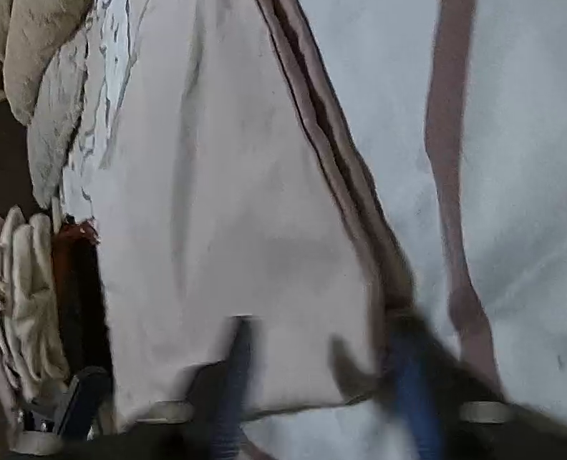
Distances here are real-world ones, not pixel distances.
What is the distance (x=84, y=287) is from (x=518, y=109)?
67.8 centimetres

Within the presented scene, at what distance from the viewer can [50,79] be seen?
0.809m

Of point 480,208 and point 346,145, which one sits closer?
point 480,208

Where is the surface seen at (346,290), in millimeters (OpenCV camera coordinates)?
(18, 18, 129)

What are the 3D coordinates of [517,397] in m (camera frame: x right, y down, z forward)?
(0.052, 0.039, 0.085)

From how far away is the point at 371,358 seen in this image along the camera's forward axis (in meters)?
0.119

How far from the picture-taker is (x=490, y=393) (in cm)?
8.8

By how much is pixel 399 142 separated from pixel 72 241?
673 mm

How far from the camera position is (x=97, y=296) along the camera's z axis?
650 mm

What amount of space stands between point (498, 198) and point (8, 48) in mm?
1059

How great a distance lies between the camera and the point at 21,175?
1.042m

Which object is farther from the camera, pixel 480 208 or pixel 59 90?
pixel 59 90

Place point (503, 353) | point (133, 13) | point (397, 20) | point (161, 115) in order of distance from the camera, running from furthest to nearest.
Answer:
point (133, 13)
point (161, 115)
point (397, 20)
point (503, 353)

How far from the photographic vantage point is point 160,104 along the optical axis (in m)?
0.315

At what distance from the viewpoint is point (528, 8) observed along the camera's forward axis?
0.249ft

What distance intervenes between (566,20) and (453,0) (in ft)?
0.110

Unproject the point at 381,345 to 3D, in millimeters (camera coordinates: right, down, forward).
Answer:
(27, 32, 118)

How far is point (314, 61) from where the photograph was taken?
0.476 feet

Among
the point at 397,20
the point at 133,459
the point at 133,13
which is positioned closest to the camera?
the point at 133,459

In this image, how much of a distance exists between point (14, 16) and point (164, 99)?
0.773 m

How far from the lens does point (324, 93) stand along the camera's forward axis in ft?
0.460

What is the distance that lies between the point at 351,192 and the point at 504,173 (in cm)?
5.1
